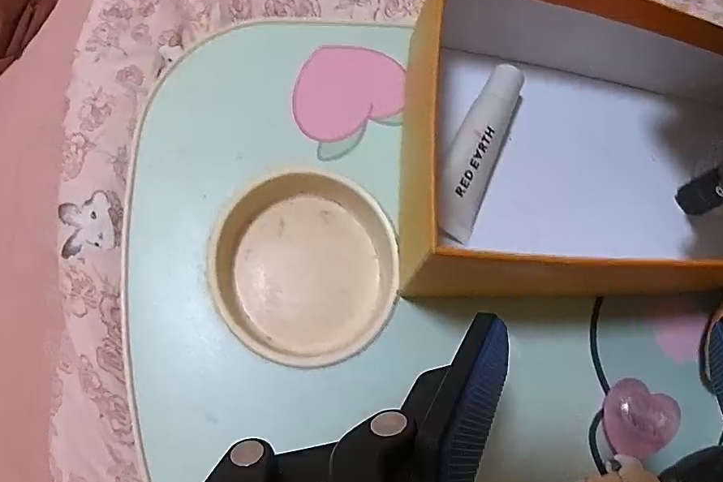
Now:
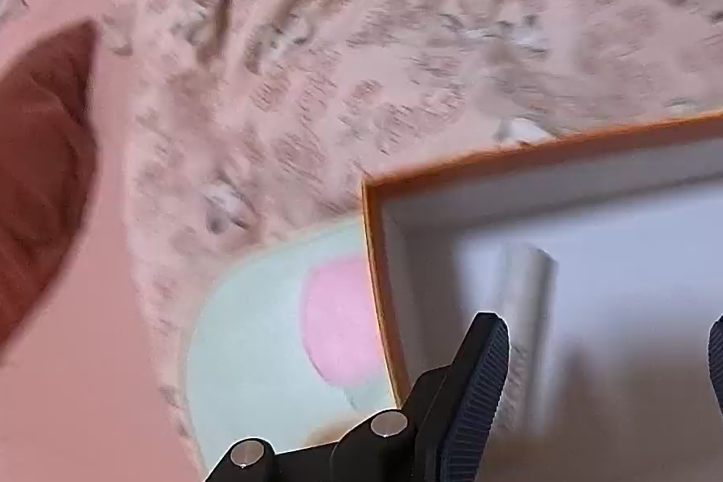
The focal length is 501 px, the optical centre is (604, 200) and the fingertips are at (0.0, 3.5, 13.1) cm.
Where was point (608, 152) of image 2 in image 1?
[594, 12]
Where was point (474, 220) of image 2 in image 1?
[472, 47]
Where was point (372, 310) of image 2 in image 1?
[368, 94]
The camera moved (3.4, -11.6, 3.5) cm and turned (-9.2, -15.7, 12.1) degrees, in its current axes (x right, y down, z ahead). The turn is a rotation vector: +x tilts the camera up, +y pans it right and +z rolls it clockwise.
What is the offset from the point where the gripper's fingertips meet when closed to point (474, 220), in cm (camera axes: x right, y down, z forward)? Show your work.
In image 1: (472, 47)
Lens distortion: small
With the camera's turn undone = (472, 47) rotated by (9.2, 15.7, -12.1) degrees = (570, -19)
Shift in y = -19 - 220 = -239 px
Pixels from centre = -19 - 200 = -219 px
Depth = (focal length * move down - pixels from centre * move ahead) / shift = (501 * (-11.6) - (-219) * 3.5) / (-239) = (-5811.6 - (-766.5)) / (-239) = -5045.1 / (-239) = 21.1 cm
Right of the camera = (x - centre x) * depth / focal length = (474 - 604) * 21.1 / 501 = -5.5 cm
Down from the camera = (y - centre y) * depth / focal length = (220 - 200) * 21.1 / 501 = 0.8 cm
From the fingertips = (right, down, depth) - fingertips = (-5.5, 0.8, 21.1) - (0.0, 3.5, 13.1) = (-5.5, -2.7, 8.0) cm
Between the fingers? no
